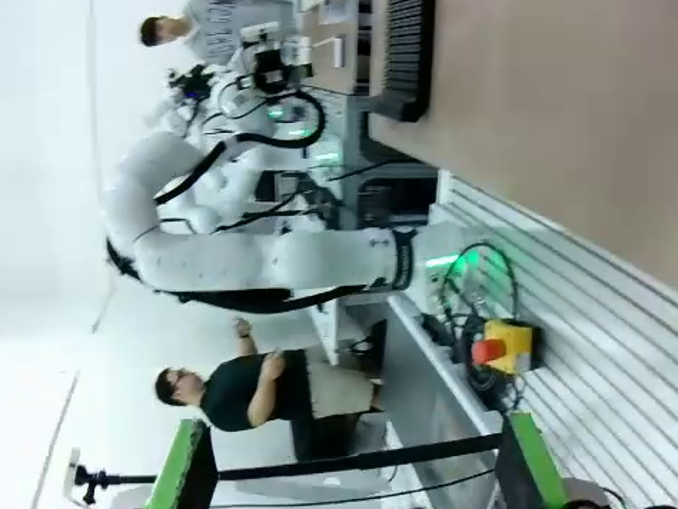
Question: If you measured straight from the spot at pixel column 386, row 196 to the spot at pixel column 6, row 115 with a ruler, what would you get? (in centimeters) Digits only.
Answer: 440.3

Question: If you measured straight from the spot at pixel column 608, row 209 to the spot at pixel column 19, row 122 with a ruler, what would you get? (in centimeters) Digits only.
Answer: 564.1

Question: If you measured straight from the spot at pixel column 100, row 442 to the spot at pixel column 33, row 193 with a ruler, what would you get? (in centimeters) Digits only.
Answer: 306.5

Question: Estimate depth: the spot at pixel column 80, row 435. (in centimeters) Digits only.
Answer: 333.9

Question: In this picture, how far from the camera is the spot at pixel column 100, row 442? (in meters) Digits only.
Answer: 3.300

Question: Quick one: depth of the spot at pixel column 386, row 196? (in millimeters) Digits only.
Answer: 2400

